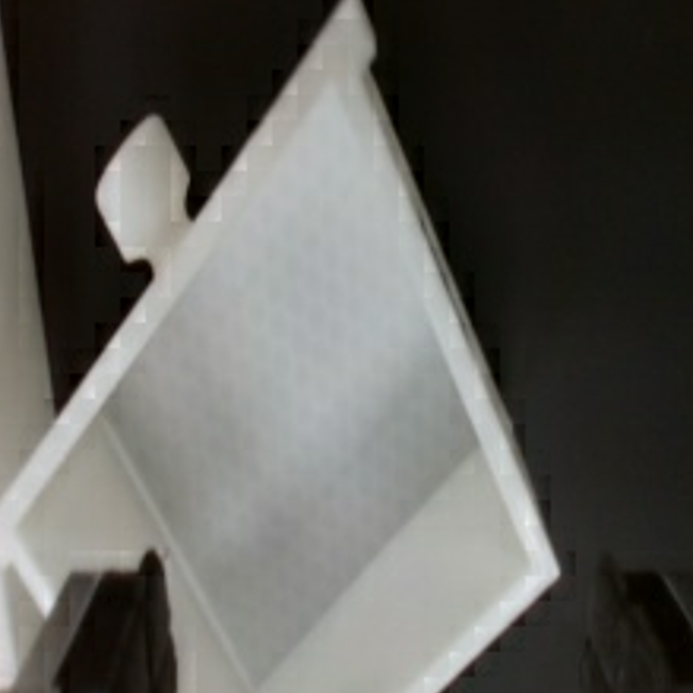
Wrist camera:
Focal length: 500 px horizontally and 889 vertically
Say the depth of pixel (492, 352). In millimetres, please. -> 148
Looking at this photo, what's the depth of pixel (261, 495) in millimetres? -> 159
Between pixel (49, 545) and pixel (216, 605), which is at greater depth? -> pixel (216, 605)
Between pixel (403, 330) and pixel (216, 605), what's the distance in millimetres? -> 82
I'd like the distance from the camera to pixel (653, 102). In millimetres, please. -> 133
